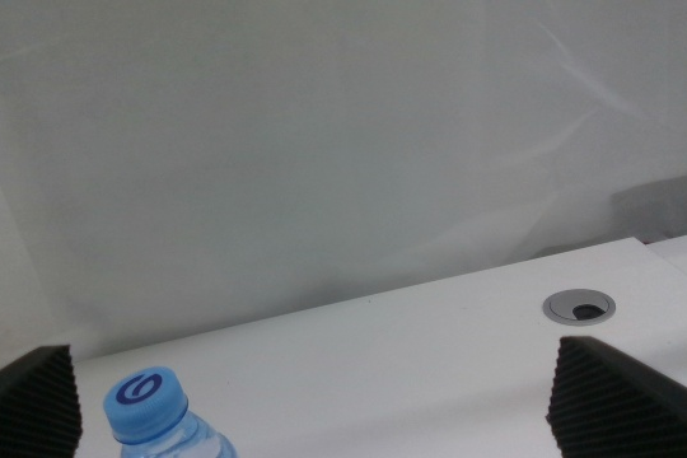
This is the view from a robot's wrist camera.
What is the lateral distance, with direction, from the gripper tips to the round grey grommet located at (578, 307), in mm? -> right: 228 mm
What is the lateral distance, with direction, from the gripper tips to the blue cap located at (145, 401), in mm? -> left: 65 mm
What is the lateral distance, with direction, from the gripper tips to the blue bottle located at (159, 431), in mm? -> left: 59 mm
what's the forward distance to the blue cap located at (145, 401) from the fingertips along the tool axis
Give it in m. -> approx. 0.087 m
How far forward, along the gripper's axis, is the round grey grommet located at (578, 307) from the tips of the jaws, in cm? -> approx. 33.3 cm
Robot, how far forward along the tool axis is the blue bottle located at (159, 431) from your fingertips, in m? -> approx. 0.082 m
